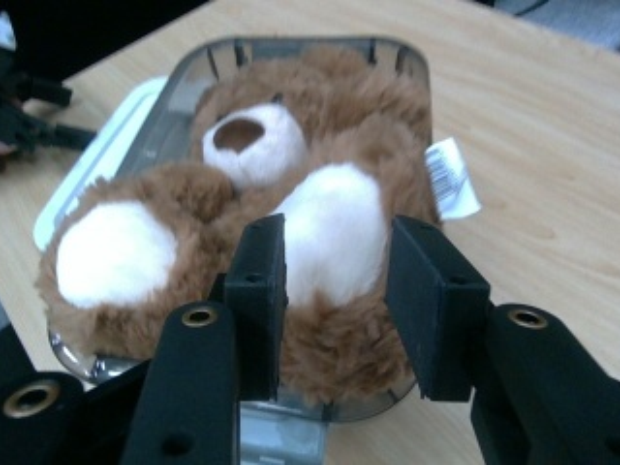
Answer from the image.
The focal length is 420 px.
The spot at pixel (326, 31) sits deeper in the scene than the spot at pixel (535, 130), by 0.122 metres.
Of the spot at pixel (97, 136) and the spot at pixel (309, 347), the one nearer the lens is the spot at pixel (309, 347).
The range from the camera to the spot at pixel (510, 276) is 0.314 metres.
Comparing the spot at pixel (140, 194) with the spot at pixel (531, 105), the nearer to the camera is the spot at pixel (140, 194).
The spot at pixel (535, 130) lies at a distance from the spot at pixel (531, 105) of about 0.035 metres.
